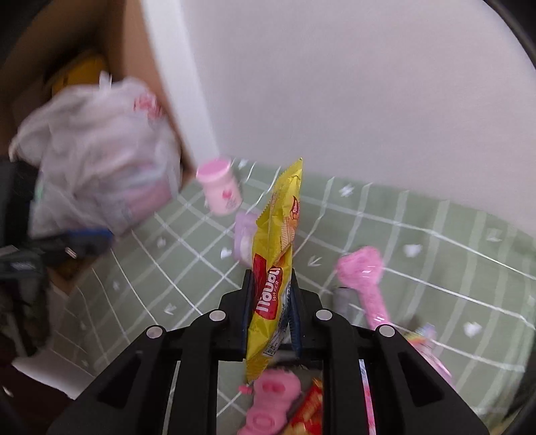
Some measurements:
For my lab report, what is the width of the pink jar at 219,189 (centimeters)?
Around 4.8 centimeters across.

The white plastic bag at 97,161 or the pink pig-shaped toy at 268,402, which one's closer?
The closer one is the pink pig-shaped toy.

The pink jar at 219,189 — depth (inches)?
10.6 inches or so.

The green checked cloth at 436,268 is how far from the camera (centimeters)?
14.4 centimeters, roughly.

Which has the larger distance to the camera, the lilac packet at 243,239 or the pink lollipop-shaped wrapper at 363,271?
The lilac packet lies farther out.

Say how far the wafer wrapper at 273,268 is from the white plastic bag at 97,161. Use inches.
Best guess: 11.1 inches.

